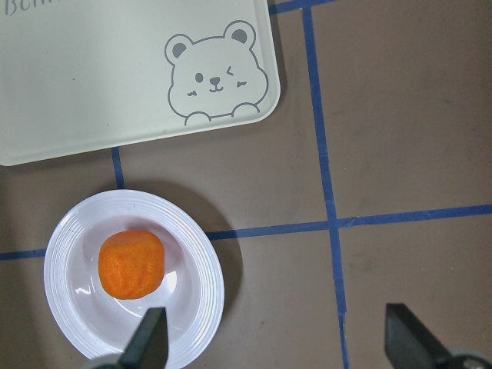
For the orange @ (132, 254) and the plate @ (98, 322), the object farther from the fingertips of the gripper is the plate.
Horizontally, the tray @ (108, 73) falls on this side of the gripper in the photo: left
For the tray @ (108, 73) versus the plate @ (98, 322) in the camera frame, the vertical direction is up.
